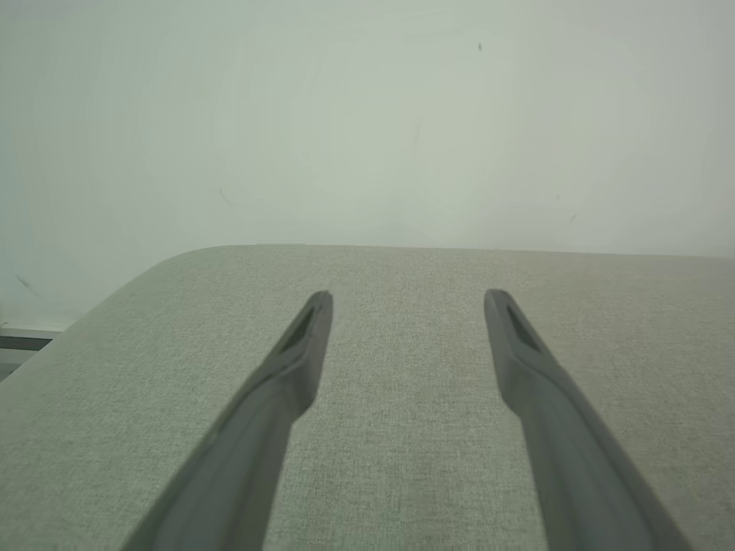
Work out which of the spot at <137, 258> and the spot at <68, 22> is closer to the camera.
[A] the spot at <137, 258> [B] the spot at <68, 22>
B
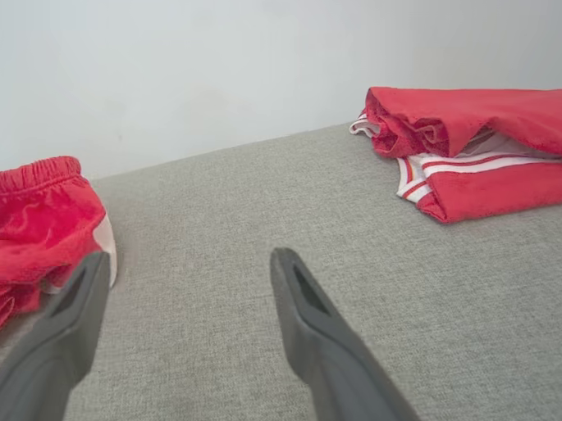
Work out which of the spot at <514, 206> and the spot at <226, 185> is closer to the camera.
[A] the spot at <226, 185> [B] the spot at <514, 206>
B
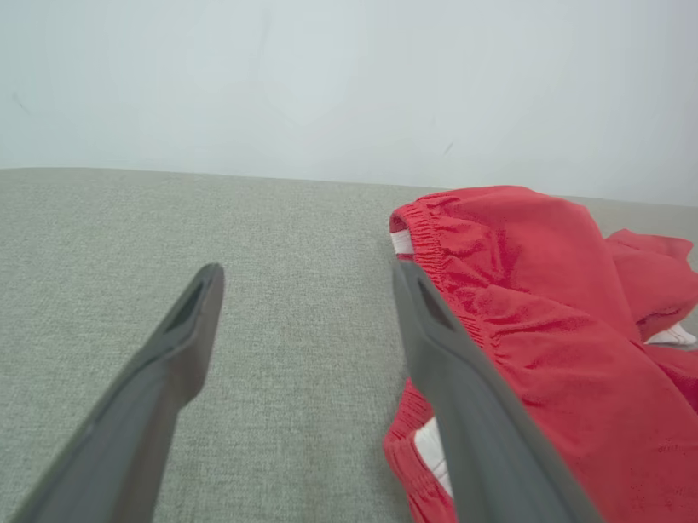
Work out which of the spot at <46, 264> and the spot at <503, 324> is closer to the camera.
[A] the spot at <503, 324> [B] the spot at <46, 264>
A
